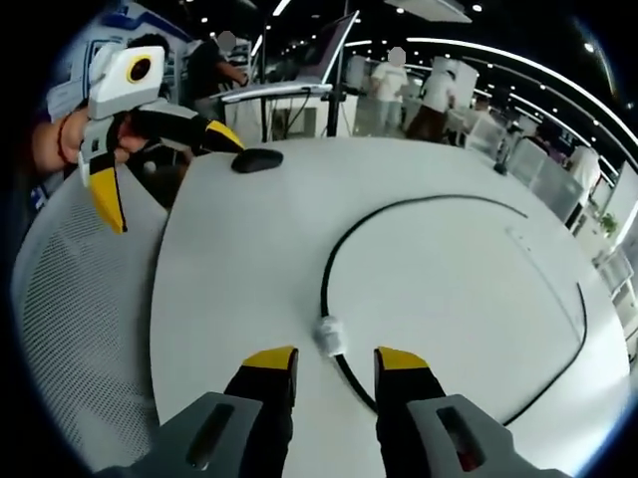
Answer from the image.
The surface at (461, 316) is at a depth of 18.8 cm.
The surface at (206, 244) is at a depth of 22.8 cm.
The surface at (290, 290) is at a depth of 19.9 cm.
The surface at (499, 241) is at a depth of 28.8 cm.
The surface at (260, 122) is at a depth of 129.4 cm.
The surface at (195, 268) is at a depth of 20.3 cm.
